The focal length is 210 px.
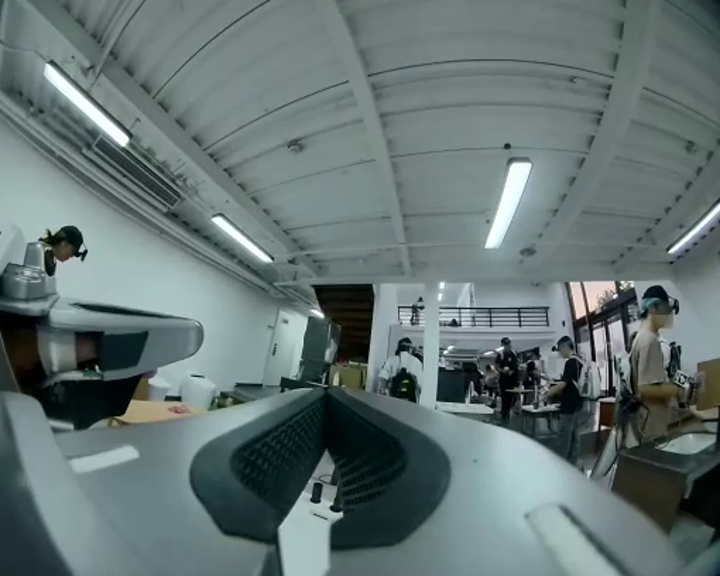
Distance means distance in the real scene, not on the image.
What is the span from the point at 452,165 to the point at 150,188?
10.609ft

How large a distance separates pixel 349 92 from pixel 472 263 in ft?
9.580

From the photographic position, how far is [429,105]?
1239 mm

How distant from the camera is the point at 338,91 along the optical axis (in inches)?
46.70

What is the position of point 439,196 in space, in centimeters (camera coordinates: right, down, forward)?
(84.3, -93.5, 208.8)

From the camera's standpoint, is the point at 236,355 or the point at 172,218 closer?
the point at 172,218

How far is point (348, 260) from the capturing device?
3.576 meters

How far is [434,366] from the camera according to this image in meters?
2.889

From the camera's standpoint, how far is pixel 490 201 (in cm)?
202.8

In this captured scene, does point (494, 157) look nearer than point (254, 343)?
Yes

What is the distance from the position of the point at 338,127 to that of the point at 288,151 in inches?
20.99

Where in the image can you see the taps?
(315, 490)

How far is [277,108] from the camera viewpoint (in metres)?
1.285

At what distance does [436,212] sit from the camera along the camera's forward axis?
7.594ft

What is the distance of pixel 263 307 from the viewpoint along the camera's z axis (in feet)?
15.235

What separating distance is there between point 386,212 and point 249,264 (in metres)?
2.997

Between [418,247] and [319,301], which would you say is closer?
[418,247]

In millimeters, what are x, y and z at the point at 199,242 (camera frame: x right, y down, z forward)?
(-2395, -698, 2640)
